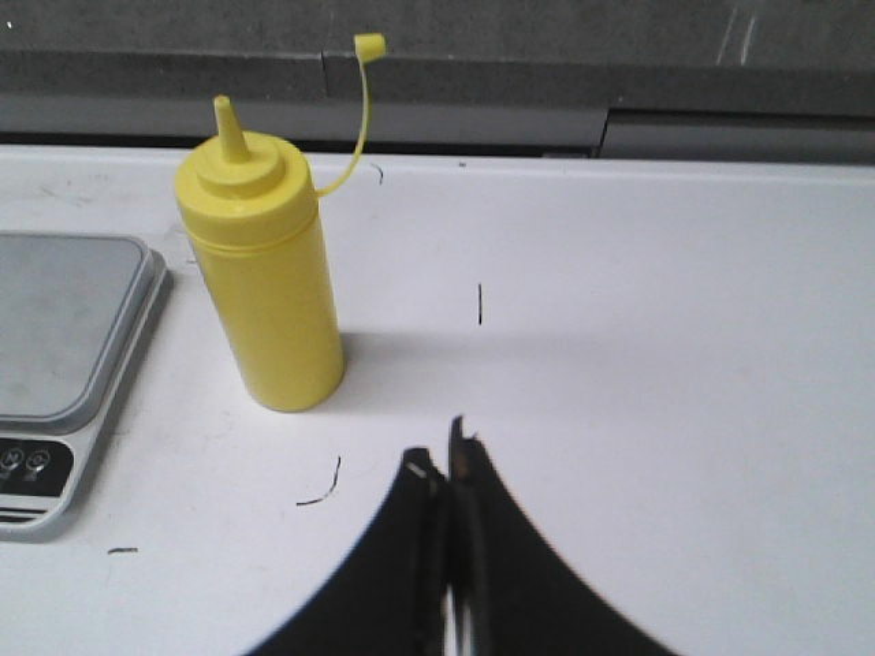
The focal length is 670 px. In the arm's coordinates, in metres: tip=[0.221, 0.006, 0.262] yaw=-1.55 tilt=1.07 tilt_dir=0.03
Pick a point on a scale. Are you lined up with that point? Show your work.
Scale: at (84, 297)
Where the gripper would land, going straight down: below the picture
Offset right in the picture ≈ -0.226 m
Offset up in the picture ≈ 0.232 m
Picture right, in the arm's axes = (cos(yaw), sin(yaw)) = (cos(-1.55), sin(-1.55)) = (0.021, -1.000)
Picture up, in the arm's axes = (-sin(yaw), cos(yaw)) = (1.000, 0.021)
Move = offset right × picture right + offset up × picture up = -0.226 × (0.021, -1.000) + 0.232 × (1.000, 0.021) = (0.227, 0.231) m
Goal = tip + move = (0.221, 0.006) + (0.227, 0.231) = (0.448, 0.237) m
Distance to move = √(0.227² + 0.231²) = 0.324 m
Lined up (within 0.02 m)? 0.324 ≥ 0.02, so no
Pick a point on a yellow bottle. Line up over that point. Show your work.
Yellow bottle: at (248, 197)
Where the gripper would land, going straight down: below the picture
Offset right in the picture ≈ -0.085 m
Offset up in the picture ≈ 0.177 m
Picture right, in the arm's axes = (cos(yaw), sin(yaw)) = (cos(-1.55), sin(-1.55)) = (0.021, -1.000)
Picture up, in the arm's axes = (-sin(yaw), cos(yaw)) = (1.000, 0.021)
Move = offset right × picture right + offset up × picture up = -0.085 × (0.021, -1.000) + 0.177 × (1.000, 0.021) = (0.175, 0.089) m
Goal = tip + move = (0.221, 0.006) + (0.175, 0.089) = (0.396, 0.095) m
Distance to move = √(0.175² + 0.089²) = 0.196 m
Already lined up (within 0.02 m)? 0.196 ≥ 0.02, so no
